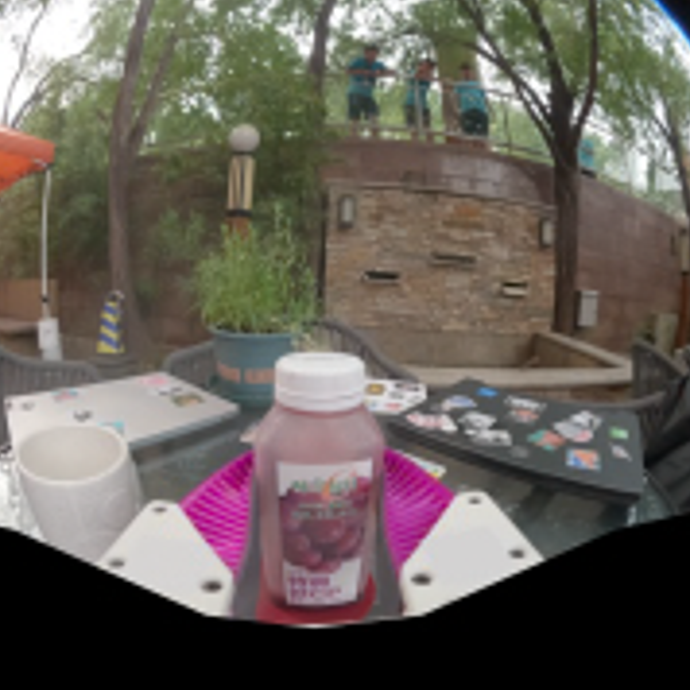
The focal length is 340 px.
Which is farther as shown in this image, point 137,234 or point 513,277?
point 513,277

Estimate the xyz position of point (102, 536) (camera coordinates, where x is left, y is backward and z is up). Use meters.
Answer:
(0.136, -0.132, -0.117)

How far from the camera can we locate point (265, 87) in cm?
207.9

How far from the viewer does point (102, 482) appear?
0.139m

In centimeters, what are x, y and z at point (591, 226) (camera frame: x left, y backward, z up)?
(-302.9, -306.0, 132.9)

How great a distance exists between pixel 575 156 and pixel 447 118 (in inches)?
61.26

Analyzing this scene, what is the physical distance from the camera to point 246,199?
7.082ft

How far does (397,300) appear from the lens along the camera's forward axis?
122.95 inches

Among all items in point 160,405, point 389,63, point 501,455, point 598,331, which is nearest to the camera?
point 501,455

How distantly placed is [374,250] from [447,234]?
74.1 cm

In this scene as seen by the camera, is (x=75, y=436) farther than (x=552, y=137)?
No

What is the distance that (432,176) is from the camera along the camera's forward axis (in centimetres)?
291.4

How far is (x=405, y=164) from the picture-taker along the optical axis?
9.452 feet

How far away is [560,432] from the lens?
372mm

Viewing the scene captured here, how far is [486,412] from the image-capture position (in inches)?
17.85

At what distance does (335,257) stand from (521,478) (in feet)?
9.413

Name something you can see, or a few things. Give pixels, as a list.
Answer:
- table [439, 478]
- white cup [71, 482]

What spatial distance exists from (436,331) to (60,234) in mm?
3863
